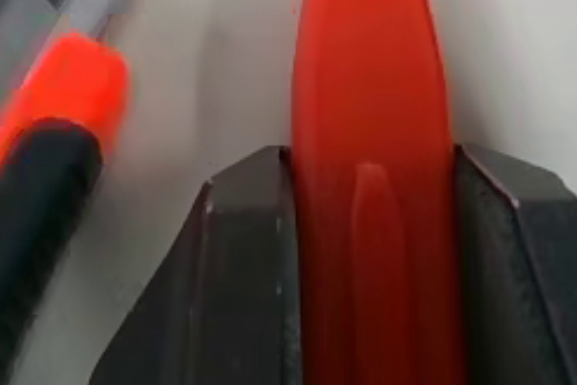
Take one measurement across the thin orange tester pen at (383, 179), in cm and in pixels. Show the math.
Physical size ≈ 1.5 cm
Edge pixels: (294, 182), (451, 178)
Size in the image = √((451 - 294)² + (182 - 178)²) = 157 px
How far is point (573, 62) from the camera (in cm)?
10.6
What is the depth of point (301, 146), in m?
0.093
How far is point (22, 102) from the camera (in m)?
0.096
